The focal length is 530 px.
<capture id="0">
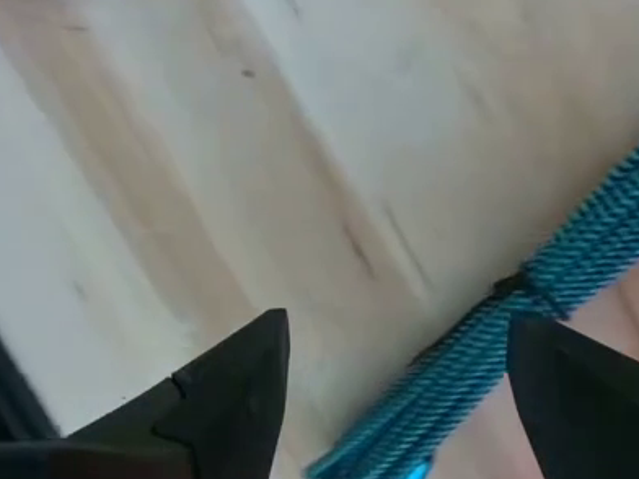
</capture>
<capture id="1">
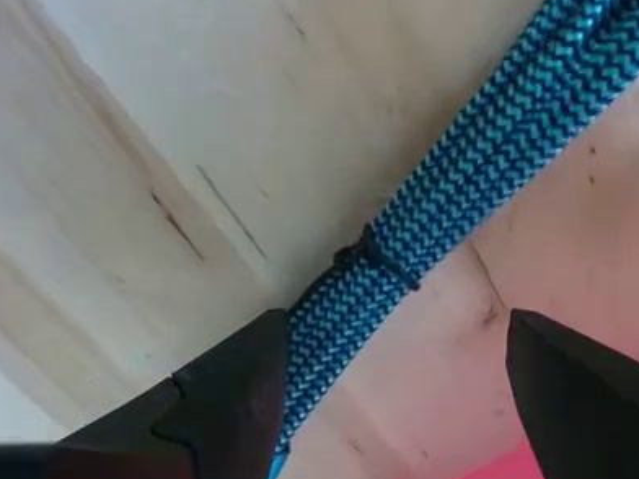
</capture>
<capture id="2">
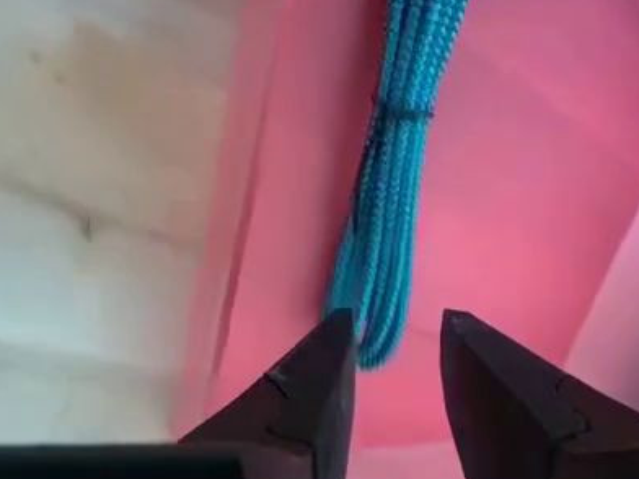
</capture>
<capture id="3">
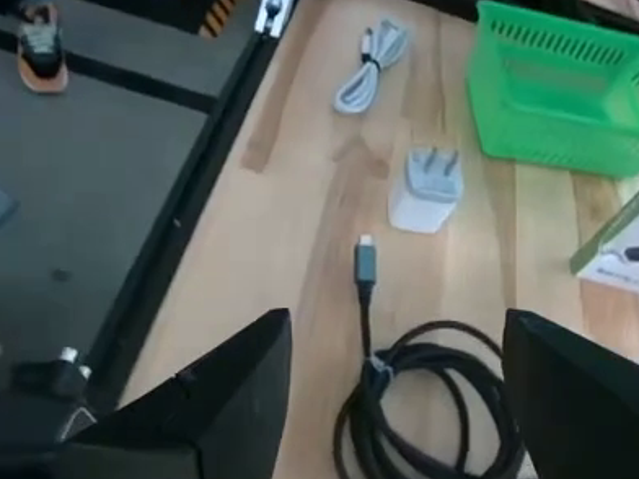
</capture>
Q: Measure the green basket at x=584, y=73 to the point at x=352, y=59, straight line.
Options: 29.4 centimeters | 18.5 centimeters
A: 18.5 centimeters
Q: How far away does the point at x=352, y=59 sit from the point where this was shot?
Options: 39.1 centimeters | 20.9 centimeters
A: 39.1 centimeters
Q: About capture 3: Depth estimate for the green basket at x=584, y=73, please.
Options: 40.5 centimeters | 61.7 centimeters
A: 40.5 centimeters
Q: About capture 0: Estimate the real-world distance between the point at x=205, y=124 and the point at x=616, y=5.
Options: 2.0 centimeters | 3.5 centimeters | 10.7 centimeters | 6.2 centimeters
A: 10.7 centimeters
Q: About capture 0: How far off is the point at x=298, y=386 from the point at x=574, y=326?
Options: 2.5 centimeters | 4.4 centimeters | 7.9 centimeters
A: 7.9 centimeters
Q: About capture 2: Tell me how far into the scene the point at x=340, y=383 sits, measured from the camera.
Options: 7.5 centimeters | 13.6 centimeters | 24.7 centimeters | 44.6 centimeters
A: 7.5 centimeters
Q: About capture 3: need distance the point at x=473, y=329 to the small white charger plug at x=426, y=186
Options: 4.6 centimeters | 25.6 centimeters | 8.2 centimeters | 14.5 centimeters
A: 8.2 centimeters
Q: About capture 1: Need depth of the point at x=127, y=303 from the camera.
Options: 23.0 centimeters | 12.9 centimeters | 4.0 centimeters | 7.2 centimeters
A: 12.9 centimeters
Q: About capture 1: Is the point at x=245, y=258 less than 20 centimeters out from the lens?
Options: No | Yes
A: Yes
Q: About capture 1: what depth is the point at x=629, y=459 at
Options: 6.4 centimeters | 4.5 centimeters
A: 6.4 centimeters
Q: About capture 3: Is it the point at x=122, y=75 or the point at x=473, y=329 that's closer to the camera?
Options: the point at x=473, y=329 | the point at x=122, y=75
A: the point at x=473, y=329
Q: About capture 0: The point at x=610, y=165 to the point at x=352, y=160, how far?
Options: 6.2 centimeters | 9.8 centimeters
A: 6.2 centimeters
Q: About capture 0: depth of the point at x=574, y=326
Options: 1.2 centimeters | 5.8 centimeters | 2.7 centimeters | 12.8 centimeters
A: 12.8 centimeters
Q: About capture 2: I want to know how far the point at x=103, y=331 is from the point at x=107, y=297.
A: 1.2 centimeters
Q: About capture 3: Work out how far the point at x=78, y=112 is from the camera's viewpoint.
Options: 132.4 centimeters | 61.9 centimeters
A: 132.4 centimeters
